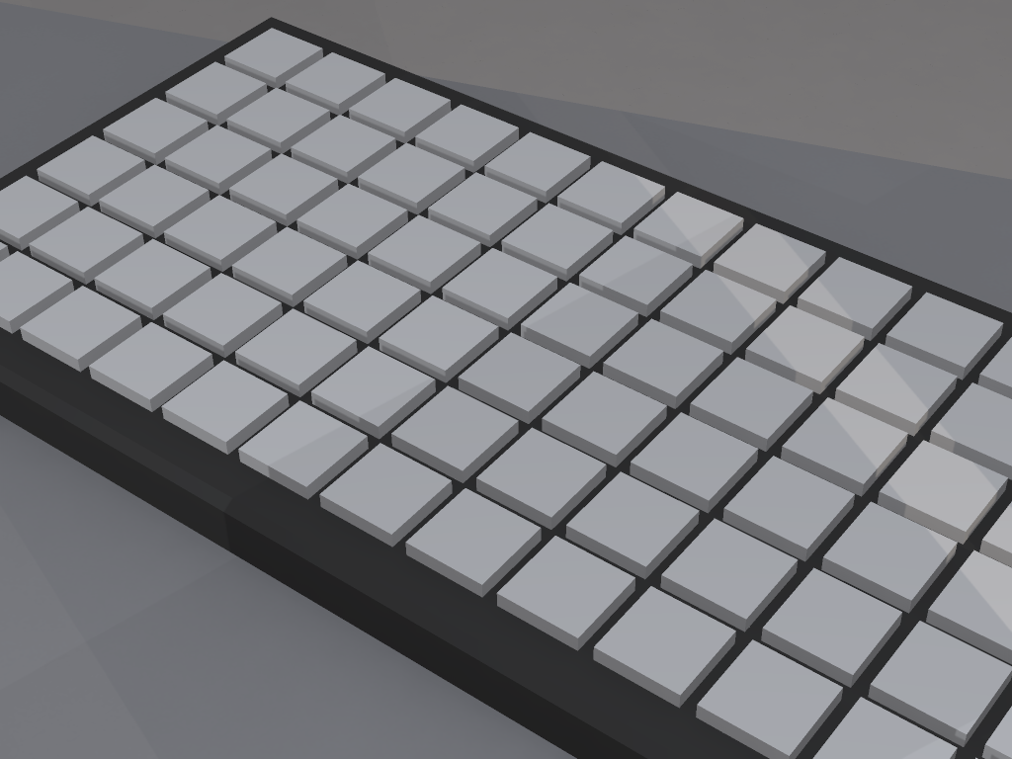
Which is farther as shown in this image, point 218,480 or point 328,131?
point 328,131

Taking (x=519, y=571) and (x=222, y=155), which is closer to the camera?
(x=519, y=571)

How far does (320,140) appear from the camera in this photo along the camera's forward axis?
391 mm

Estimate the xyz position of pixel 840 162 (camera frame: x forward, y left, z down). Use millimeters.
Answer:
(412, -76, -49)

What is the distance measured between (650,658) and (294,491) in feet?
0.23

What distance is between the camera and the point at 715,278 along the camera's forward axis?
352 millimetres

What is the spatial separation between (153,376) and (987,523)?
5.92 inches

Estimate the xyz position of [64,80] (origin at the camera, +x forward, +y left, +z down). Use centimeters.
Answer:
(44.3, 10.8, -7.3)

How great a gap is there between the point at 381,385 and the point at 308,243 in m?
0.05

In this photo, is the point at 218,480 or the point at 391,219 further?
the point at 391,219

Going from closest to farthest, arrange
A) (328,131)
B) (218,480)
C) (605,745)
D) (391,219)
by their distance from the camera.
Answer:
(605,745)
(218,480)
(391,219)
(328,131)

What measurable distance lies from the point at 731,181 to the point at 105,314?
14.5 centimetres

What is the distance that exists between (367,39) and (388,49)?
0.04 m

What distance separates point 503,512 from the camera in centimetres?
30.4

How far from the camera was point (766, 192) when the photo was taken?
1.323 feet

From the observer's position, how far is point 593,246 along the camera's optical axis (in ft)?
1.18

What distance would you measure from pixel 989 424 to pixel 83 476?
0.542 feet

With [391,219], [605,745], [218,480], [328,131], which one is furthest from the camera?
[328,131]

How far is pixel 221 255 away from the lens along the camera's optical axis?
0.36 metres

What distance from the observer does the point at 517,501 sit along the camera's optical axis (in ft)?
1.01

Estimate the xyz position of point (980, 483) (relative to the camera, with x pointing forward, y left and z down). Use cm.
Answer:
(30.8, -8.1, 1.8)

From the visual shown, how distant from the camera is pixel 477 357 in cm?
34.0

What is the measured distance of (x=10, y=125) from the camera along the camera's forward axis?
42.8cm
